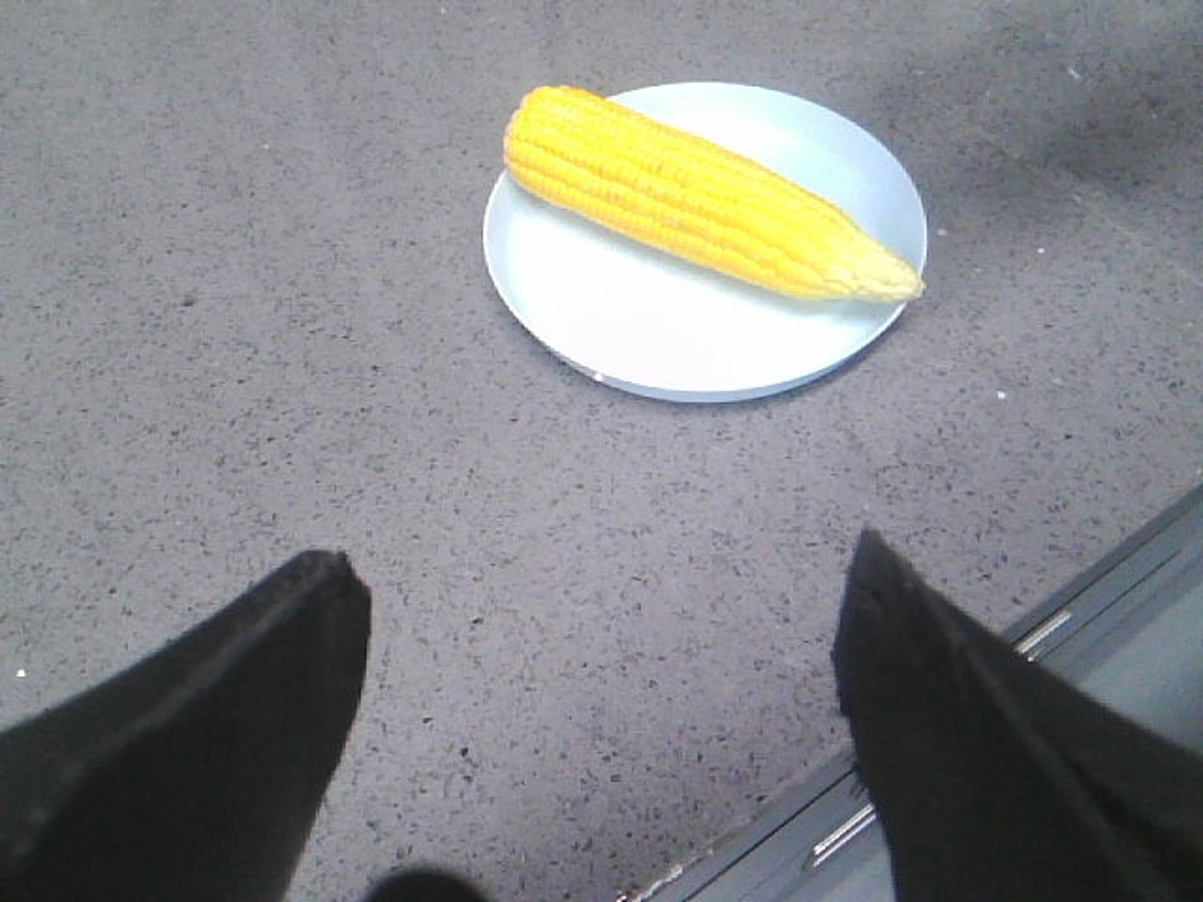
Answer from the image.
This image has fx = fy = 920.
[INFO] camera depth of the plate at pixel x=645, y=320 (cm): 37.4
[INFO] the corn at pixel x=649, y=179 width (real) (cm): 4.4
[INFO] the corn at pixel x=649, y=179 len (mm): 178
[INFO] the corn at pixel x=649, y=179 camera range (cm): 36.2
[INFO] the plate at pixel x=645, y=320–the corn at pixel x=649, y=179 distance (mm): 55
